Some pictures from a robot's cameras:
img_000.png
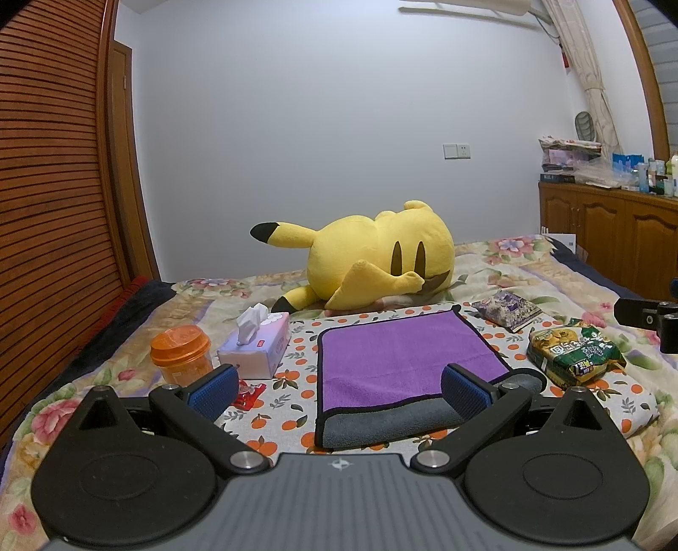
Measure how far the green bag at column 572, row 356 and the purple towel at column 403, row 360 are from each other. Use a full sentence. The distance from the green bag at column 572, row 356 to the purple towel at column 403, row 360 is 10.8 inches.
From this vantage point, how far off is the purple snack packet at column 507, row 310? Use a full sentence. The purple snack packet at column 507, row 310 sits 22.2 inches from the camera.
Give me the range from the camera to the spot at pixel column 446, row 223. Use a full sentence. The distance between the camera and the spot at pixel column 446, row 223 comes out to 71.8 inches.
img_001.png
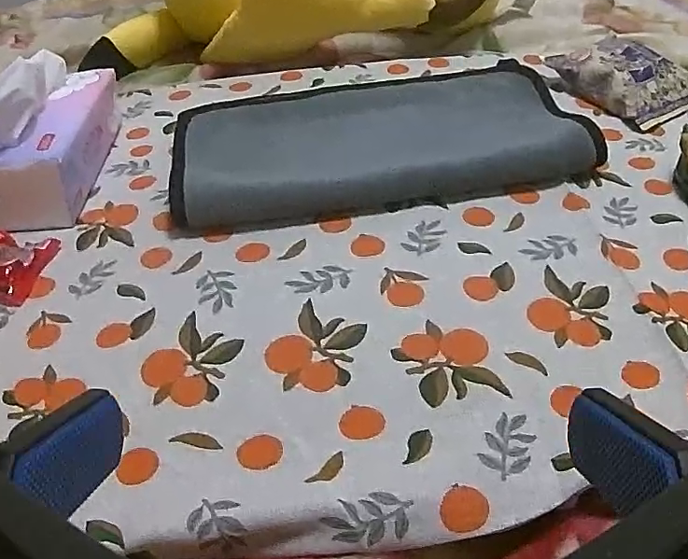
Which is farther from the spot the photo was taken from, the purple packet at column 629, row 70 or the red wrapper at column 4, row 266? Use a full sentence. Measured from the camera, the farther of the purple packet at column 629, row 70 and the red wrapper at column 4, row 266 is the purple packet.
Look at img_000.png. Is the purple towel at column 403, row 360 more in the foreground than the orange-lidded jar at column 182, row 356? no
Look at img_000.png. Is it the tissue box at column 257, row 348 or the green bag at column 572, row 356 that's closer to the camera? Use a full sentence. Of the tissue box at column 257, row 348 and the green bag at column 572, row 356, the lower depth value goes to the green bag.
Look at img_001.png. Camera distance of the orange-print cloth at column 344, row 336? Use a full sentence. Seen from the camera, the orange-print cloth at column 344, row 336 lies at a depth of 14.3 inches.
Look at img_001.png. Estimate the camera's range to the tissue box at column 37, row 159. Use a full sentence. The estimated depth of the tissue box at column 37, row 159 from the camera is 16.7 inches.
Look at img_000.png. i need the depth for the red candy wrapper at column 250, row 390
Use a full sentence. Measured from the camera, the red candy wrapper at column 250, row 390 is 17.8 inches away.
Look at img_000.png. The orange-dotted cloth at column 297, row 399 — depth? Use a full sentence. Measured from the camera, the orange-dotted cloth at column 297, row 399 is 17.5 inches away.
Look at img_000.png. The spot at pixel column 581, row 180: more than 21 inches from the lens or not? yes
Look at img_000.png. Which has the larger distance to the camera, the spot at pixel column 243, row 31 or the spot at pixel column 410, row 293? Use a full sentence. Depth comparison of the spot at pixel column 243, row 31 and the spot at pixel column 410, row 293: the farther is the spot at pixel column 243, row 31.
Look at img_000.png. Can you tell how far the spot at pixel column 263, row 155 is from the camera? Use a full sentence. Looking through the camera, the spot at pixel column 263, row 155 is about 66.1 inches away.
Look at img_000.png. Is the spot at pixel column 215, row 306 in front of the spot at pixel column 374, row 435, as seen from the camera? no
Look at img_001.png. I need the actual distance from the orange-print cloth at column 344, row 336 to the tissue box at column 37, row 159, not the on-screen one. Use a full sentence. The orange-print cloth at column 344, row 336 and the tissue box at column 37, row 159 are 9.4 inches apart.
